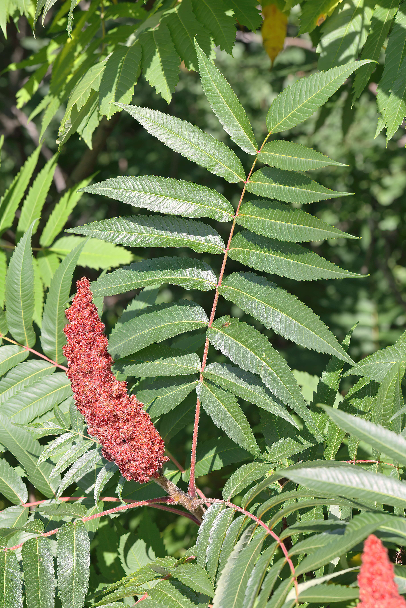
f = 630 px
the fuzzy brown branch seen at column 179, row 496 ↔ the surface at column 239, row 329 distance - 0.13 metres
camera-to-fuzzy red drupe cluster seen at column 107, row 396 distance - 0.43 metres
camera-to-yellow leaf seen at column 273, row 30 distance - 0.71 metres
